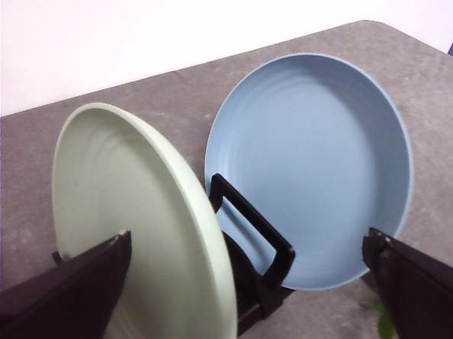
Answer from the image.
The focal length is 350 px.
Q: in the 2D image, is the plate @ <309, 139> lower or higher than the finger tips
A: In the 2D image, the plate @ <309, 139> appears higher than the finger tips.
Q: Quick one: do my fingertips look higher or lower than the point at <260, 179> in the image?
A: The fingertips are lower in the image.
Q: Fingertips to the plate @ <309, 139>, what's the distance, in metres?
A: From the end effector fingertips to the plate @ <309, 139> it is 0.21 m.
